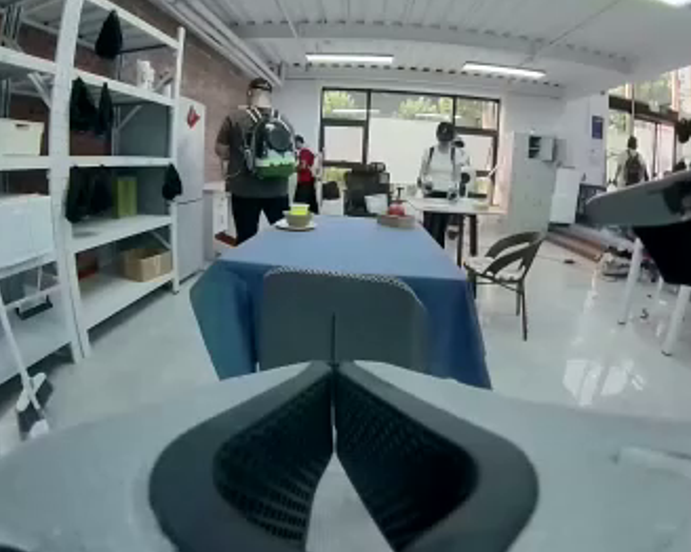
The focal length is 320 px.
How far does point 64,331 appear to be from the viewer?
51.34 inches

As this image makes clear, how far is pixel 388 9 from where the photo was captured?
2839mm

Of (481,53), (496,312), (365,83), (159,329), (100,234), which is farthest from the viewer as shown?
(365,83)

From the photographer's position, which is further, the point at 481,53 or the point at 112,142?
the point at 481,53

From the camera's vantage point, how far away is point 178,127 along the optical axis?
6.438 ft

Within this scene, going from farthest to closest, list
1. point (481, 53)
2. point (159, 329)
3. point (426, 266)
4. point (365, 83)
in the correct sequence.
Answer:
point (365, 83) → point (481, 53) → point (159, 329) → point (426, 266)

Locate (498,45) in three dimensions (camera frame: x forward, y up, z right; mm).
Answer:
(3229, 2898, 2055)

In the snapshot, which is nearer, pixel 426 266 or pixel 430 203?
pixel 426 266

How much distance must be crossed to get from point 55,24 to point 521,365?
11.554 feet

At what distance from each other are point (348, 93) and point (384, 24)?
179.1 cm

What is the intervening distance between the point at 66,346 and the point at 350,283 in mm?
1706

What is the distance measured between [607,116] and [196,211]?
7212 millimetres

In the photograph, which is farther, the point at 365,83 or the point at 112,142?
the point at 365,83

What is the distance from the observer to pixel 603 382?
1618 mm

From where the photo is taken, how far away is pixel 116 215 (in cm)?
187.5

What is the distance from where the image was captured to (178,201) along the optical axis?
226.5 cm

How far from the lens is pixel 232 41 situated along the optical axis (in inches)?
118.39

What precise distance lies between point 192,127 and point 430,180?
216.6 centimetres

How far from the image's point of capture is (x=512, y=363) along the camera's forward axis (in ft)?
6.054

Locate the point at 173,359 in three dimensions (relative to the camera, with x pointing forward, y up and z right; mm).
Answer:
(1630, -483, -922)

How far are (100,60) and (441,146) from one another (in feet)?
9.750

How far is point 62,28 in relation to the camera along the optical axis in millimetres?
832

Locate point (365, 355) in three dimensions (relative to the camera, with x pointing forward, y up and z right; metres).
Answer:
(0.697, -0.172, 0.043)
